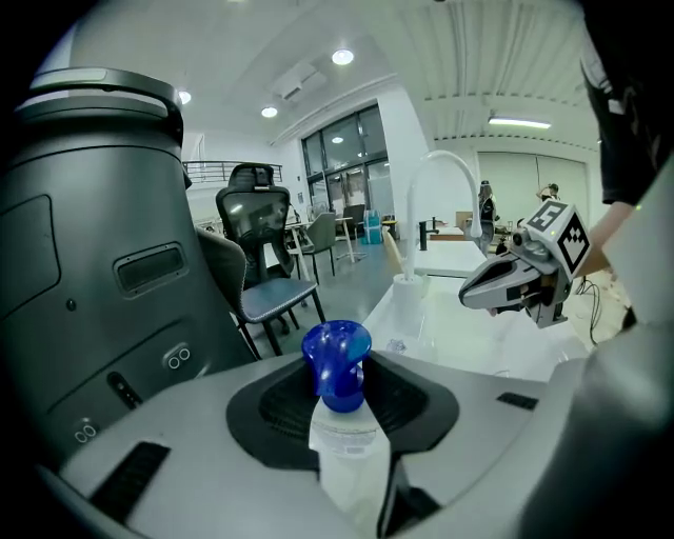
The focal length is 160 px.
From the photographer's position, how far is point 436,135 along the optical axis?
267.4 cm

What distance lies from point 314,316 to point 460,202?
14.222 ft

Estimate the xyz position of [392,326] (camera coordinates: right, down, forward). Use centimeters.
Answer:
(10.9, 11.5, 30.8)

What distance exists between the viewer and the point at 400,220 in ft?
13.752

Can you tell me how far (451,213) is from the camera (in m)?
3.448

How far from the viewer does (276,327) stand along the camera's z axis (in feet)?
3.839

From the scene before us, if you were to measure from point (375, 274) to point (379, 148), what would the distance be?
439.0 centimetres

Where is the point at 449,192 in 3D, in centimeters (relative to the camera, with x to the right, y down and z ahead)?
(277.0, -200.1, 330.6)

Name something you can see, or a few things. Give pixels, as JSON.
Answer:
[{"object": "clear bottle", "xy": [348, 453]}, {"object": "dark grey bin", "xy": [83, 241]}, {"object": "blue cap", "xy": [337, 363]}]

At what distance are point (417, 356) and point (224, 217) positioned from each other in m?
1.040

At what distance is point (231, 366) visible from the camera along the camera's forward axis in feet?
0.969

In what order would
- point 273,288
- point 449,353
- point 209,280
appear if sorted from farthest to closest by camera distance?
point 273,288
point 209,280
point 449,353

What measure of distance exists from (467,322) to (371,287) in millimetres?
1438

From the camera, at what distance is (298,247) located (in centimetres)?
179.2

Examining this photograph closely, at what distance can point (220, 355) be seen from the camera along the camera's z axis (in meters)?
0.275

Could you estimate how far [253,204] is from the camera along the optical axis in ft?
2.787

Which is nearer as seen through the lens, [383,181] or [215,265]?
[215,265]

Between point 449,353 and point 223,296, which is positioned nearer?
point 449,353
